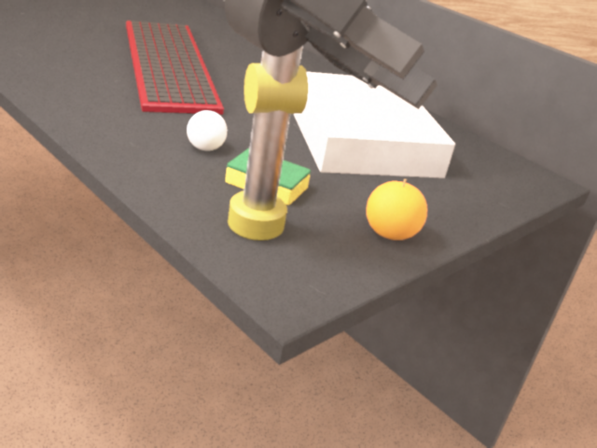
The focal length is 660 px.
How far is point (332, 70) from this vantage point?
1.371m

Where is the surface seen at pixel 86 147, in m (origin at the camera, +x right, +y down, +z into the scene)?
(-0.295, -0.106, 0.923)

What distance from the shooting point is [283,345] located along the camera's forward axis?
0.650 m

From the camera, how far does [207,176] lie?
0.908 m

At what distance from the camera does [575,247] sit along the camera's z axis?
1.189 metres

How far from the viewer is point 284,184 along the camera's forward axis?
2.834ft

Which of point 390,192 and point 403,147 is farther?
point 403,147

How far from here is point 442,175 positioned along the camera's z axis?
1019 millimetres

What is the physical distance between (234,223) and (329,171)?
233 mm

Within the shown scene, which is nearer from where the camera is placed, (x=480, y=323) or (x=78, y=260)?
(x=480, y=323)

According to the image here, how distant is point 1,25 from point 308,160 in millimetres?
714

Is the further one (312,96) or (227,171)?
(312,96)

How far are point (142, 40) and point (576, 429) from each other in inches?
51.06

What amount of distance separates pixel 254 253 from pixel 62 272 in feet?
3.705

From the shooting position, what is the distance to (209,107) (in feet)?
3.533

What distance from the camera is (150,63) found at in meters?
1.197

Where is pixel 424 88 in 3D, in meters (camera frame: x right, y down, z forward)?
(0.088, -0.095, 0.464)

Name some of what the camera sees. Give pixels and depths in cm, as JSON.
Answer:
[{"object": "ball", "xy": [207, 131], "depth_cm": 93.7}, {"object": "box", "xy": [370, 131], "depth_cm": 98.1}, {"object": "keyboard", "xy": [170, 70], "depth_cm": 117.7}]
